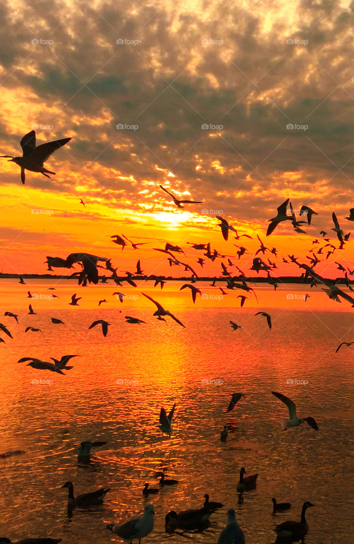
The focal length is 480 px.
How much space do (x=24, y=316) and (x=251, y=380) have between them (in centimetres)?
4895

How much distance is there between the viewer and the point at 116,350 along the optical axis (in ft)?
152

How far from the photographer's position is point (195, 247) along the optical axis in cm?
3272

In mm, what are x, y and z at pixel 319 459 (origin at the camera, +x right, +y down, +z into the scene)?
(6142, 8076, 20578)

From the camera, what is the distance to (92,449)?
21422mm

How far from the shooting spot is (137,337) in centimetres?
5594

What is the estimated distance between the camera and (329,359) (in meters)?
43.3

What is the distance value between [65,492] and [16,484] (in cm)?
202

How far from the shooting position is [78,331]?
193 feet

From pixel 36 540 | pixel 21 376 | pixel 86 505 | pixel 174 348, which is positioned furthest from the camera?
pixel 174 348

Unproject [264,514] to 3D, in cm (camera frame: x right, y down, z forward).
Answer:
(299, 823, 1622)

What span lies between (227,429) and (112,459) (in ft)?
21.1

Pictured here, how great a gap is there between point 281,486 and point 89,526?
739cm

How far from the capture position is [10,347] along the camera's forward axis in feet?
152

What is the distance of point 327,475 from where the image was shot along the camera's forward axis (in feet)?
62.6

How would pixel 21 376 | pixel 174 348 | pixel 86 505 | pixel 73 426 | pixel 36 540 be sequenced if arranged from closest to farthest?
pixel 36 540 → pixel 86 505 → pixel 73 426 → pixel 21 376 → pixel 174 348

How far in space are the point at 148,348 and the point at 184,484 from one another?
1174 inches

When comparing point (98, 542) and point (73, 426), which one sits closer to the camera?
point (98, 542)

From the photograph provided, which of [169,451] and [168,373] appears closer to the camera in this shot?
[169,451]

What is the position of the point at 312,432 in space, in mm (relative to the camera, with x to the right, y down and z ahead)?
(6798, 8066, 23922)

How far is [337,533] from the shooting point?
50.3 ft

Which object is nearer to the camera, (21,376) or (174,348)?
(21,376)

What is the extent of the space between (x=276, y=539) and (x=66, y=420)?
1364cm
